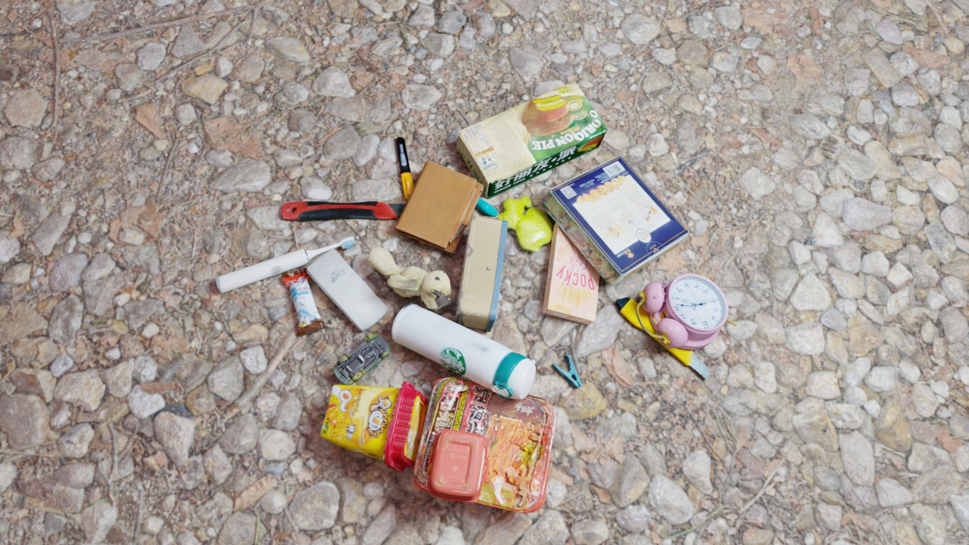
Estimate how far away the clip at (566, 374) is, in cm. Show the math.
Edge pixels: (555, 364), (574, 387)
Physical span ≈ 4.7 cm
Apparent span = √((574 - 555)² + (387 - 364)²) = 30 px
Focal length ≈ 690 px
Distance from the camera = focal length × physical span / apparent span = 690 × 4.7 / 30 = 108.1 cm
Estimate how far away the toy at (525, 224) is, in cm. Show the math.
Edge pixels: (507, 198), (542, 246)
Physical span ≈ 9.9 cm
Apparent span = √((542 - 507)² + (246 - 198)²) = 59 px
Distance from the camera = focal length × physical span / apparent span = 690 × 9.9 / 59 = 115.8 cm
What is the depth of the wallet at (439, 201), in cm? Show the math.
Edge pixels: (456, 171), (425, 243)
Physical span ≈ 12.8 cm
Apparent span = √((456 - 425)² + (243 - 171)²) = 78 px
Distance from the camera = focal length × physical span / apparent span = 690 × 12.8 / 78 = 113.2 cm
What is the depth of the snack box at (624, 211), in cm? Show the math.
Edge pixels: (577, 175), (650, 260)
Physical span ≈ 18.5 cm
Apparent span = √((650 - 577)² + (260 - 175)²) = 112 px
Distance from the camera = focal length × physical span / apparent span = 690 × 18.5 / 112 = 114.0 cm
